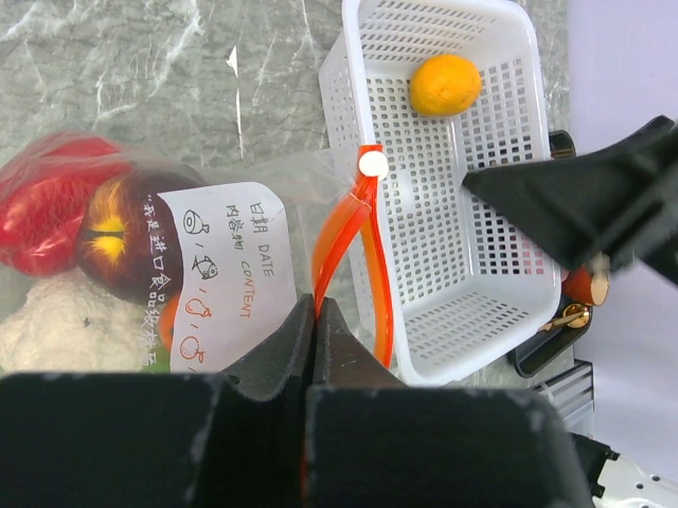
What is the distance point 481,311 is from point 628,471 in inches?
9.22

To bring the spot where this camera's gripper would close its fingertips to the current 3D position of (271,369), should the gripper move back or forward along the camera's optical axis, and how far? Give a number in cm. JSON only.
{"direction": "back", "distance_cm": 6.8}

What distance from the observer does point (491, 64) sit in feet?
1.552

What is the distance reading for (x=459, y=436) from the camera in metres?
0.031

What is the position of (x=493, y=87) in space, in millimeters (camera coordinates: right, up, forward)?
(181, 198, 480)

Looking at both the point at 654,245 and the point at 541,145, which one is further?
the point at 541,145

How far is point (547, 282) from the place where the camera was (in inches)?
19.22

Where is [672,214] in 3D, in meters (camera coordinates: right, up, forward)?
(0.165, 0.021, 0.201)

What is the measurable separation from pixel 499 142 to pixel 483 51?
103mm

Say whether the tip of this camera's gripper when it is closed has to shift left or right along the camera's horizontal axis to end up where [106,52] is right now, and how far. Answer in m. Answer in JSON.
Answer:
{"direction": "left", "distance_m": 0.167}

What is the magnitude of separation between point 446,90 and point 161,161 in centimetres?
29.7

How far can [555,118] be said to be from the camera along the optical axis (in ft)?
2.229

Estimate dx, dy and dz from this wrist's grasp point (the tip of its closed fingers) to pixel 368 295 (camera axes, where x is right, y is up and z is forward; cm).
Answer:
(3.7, -2.2, 27.0)

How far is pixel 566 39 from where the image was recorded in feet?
2.278

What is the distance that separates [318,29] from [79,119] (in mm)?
240

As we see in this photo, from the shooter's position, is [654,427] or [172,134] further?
[654,427]

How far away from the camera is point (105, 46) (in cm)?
30.7

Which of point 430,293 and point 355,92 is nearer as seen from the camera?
point 355,92

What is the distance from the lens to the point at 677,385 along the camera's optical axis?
663 millimetres

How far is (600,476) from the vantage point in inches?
18.12

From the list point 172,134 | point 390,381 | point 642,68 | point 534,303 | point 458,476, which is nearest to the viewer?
point 458,476

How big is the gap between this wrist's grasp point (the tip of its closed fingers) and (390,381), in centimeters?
7.4

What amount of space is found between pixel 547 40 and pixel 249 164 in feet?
1.868

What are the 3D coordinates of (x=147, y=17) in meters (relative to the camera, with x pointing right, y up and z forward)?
(-0.149, 0.189, 0.323)

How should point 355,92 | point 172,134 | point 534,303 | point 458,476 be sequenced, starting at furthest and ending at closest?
point 534,303 > point 172,134 > point 355,92 > point 458,476

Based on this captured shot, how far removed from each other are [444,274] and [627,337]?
434 mm

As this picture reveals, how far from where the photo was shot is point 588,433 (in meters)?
0.763
